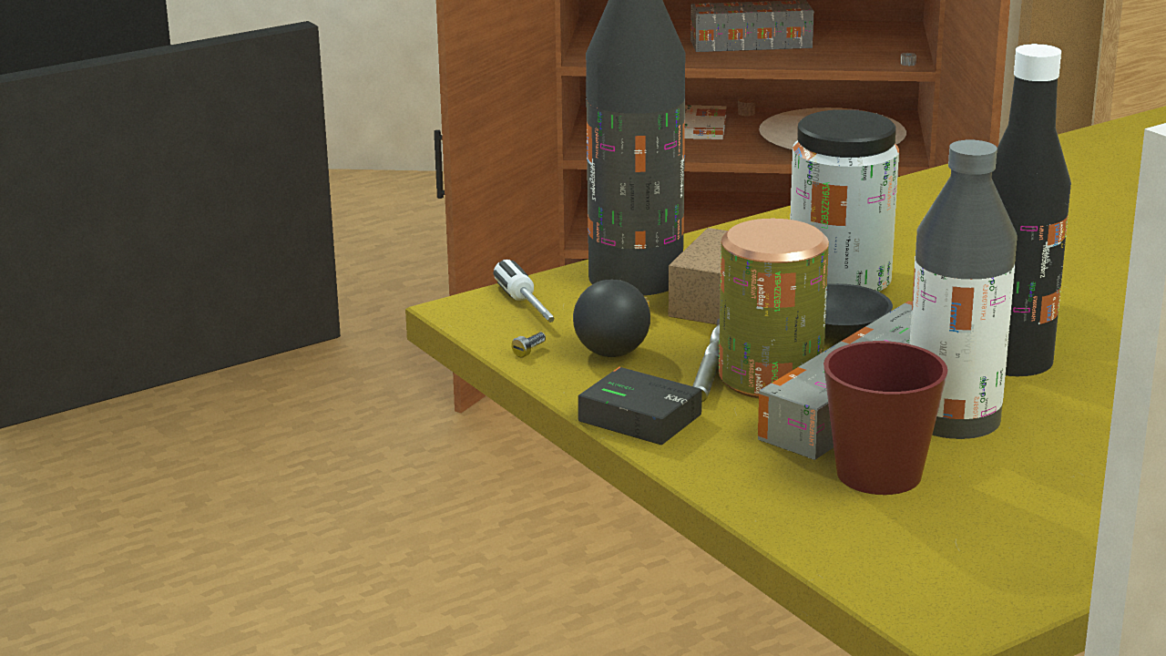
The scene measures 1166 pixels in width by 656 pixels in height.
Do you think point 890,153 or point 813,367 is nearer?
point 813,367

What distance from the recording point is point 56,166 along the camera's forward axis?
121.42 inches

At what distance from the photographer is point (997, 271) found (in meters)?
1.232

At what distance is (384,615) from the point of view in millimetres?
2661

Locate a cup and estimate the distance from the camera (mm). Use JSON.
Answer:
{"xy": [883, 421], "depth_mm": 1180}

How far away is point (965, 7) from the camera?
118.85 inches

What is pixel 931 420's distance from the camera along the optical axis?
1195 mm

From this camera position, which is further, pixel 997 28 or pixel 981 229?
pixel 997 28

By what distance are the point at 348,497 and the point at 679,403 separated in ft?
5.734

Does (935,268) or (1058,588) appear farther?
(935,268)

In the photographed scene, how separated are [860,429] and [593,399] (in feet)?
0.644

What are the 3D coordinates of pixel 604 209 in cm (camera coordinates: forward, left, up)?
(148.3, -1.7, 9.2)

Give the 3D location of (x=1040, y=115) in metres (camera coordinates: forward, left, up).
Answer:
(1.298, -0.311, 0.144)

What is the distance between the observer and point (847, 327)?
1.400 metres

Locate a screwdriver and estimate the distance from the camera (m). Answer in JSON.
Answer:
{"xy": [518, 285], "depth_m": 1.486}

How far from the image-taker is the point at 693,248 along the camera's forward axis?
1476 millimetres

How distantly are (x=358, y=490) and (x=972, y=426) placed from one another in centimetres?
182.5

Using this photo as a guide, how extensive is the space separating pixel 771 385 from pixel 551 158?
206.6 cm

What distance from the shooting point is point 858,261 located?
147.0cm
